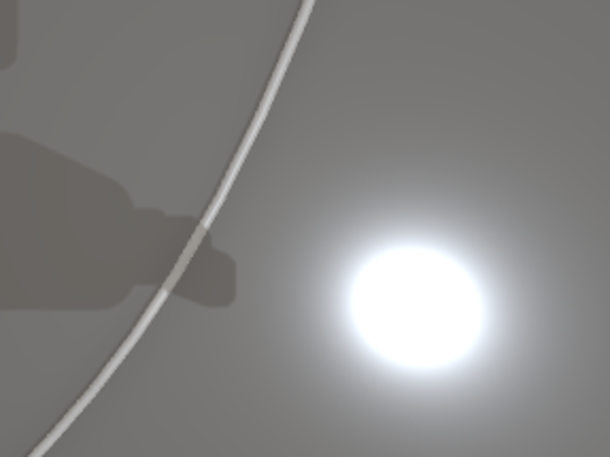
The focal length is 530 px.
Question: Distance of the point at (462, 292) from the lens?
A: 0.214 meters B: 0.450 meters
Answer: A: 0.214 meters

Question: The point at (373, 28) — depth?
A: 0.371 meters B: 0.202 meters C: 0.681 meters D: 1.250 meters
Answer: B: 0.202 meters

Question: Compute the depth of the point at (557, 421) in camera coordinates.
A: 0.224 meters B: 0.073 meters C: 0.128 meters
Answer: A: 0.224 meters

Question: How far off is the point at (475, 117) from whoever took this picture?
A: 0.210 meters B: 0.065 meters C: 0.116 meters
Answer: A: 0.210 meters

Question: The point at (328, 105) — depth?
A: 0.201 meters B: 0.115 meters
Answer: A: 0.201 meters

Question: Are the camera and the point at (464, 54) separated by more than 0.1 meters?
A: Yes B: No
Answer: A: Yes

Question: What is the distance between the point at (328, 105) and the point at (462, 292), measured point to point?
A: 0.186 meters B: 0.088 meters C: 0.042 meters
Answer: B: 0.088 meters

